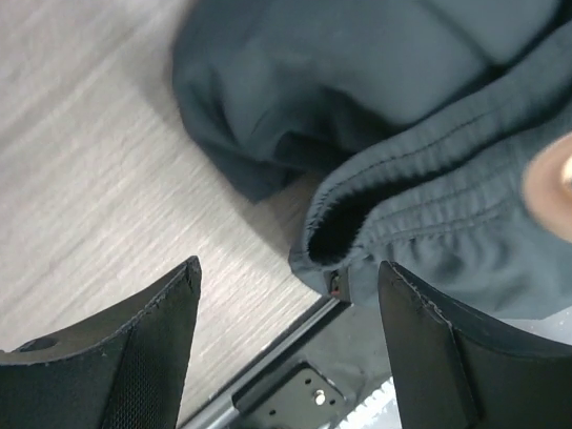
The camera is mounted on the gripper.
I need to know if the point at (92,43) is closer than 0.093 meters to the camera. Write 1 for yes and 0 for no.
0

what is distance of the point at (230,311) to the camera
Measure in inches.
12.3 inches

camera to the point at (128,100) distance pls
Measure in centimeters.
24.0 centimeters

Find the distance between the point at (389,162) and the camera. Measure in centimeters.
18.1 centimeters

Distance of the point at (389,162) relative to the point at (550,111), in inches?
3.0 inches

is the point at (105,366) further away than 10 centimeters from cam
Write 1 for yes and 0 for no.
0

